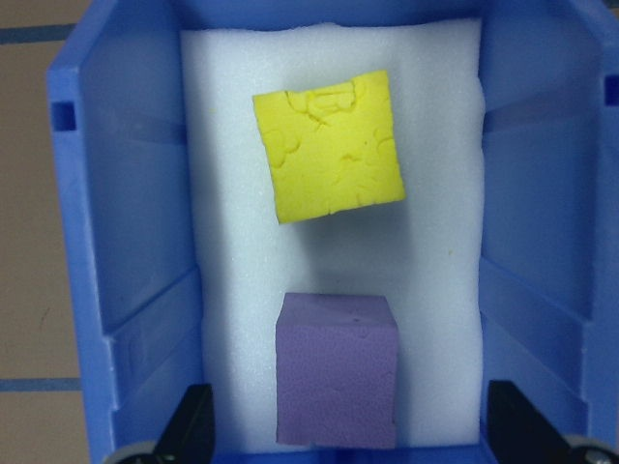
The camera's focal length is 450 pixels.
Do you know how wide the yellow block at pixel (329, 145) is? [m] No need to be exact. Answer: approximately 0.06 meters
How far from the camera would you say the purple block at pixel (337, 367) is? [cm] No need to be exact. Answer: approximately 21 centimeters
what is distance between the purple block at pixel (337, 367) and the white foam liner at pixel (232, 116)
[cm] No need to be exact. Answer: approximately 14 centimeters
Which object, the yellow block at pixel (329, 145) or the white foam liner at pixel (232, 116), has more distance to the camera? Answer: the white foam liner
